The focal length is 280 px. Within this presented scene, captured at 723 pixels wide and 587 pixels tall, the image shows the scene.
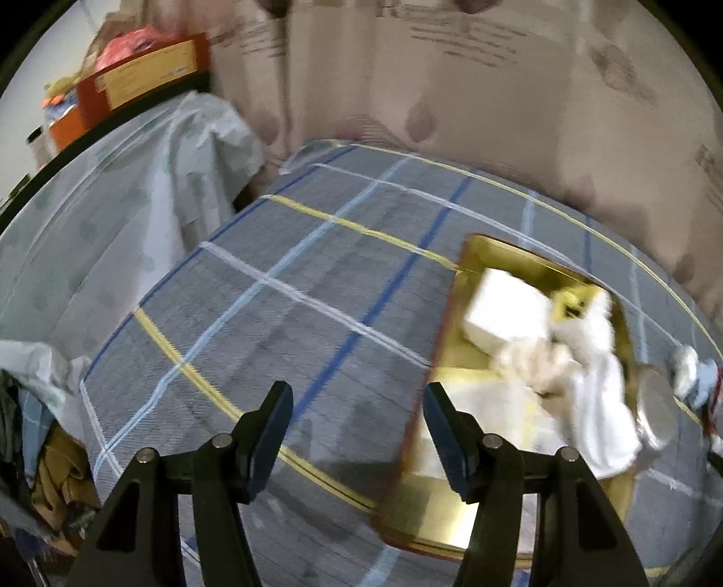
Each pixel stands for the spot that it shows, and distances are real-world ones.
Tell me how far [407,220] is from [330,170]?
0.531 feet

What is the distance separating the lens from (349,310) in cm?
22.5

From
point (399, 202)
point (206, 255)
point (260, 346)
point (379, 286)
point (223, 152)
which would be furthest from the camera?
point (223, 152)

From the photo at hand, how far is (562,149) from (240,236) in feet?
1.493

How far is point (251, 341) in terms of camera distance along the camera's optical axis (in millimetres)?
206

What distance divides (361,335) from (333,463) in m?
0.097

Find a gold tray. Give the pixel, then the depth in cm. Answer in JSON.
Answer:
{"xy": [497, 253], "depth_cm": 21.9}

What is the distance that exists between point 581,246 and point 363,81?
0.435m

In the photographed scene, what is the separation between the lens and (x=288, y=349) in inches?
7.98

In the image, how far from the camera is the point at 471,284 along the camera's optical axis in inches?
8.98

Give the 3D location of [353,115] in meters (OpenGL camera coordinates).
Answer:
(-0.007, 0.359, -0.418)

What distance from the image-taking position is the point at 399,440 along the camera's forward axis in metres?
0.164

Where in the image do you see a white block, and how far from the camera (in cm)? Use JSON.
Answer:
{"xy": [502, 311], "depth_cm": 19.1}

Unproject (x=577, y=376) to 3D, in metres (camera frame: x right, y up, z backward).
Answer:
(0.140, -0.042, -0.132)

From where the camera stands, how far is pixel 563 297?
183 mm

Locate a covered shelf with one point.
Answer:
[104, 216]

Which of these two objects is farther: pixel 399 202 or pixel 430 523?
pixel 399 202

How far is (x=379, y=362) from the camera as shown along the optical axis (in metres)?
0.198

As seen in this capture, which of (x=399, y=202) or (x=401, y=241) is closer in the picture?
(x=401, y=241)

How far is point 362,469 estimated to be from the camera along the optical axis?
0.502ft
